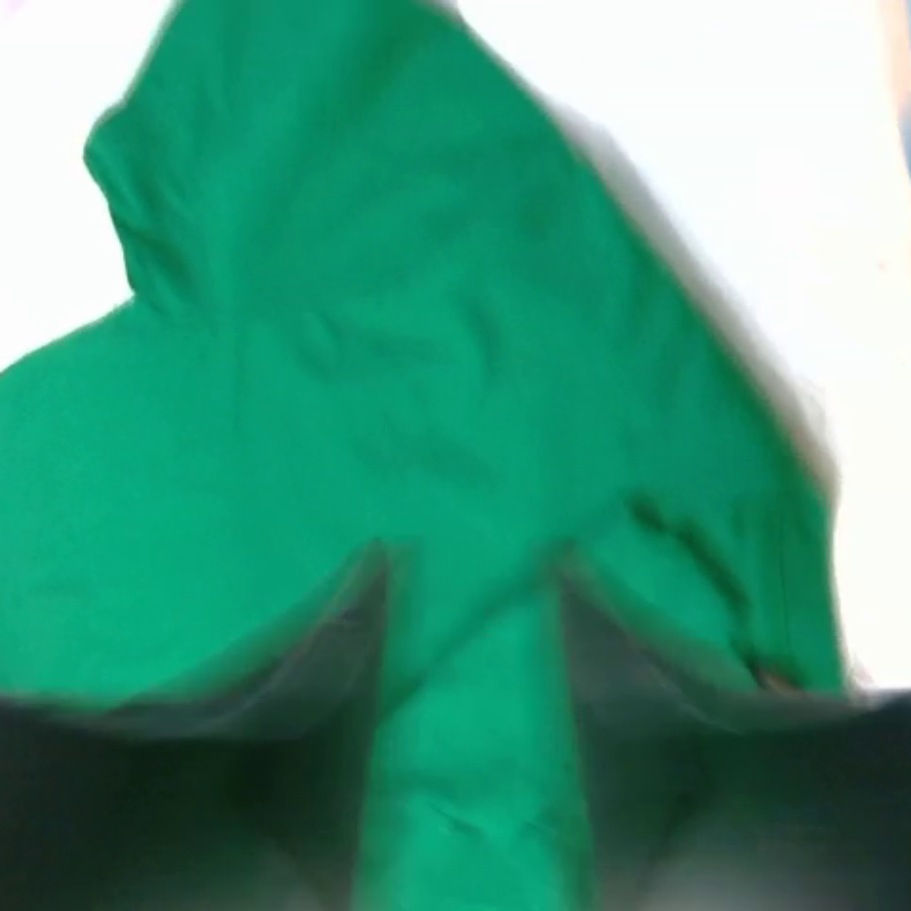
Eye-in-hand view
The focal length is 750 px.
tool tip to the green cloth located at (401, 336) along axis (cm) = 13.1
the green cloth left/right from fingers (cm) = 2.6 to the left
